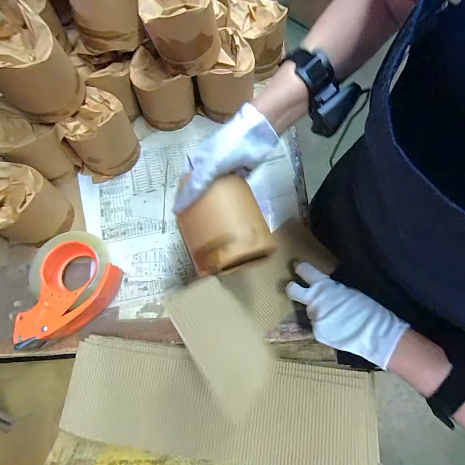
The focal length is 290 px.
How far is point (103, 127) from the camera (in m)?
0.438
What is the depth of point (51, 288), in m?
0.393
